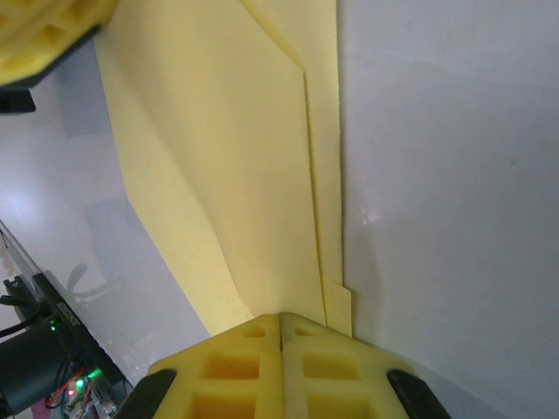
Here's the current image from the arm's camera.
The gap between the jaw tips and the paper located at x=222, y=87 is about 6.5 centimeters.
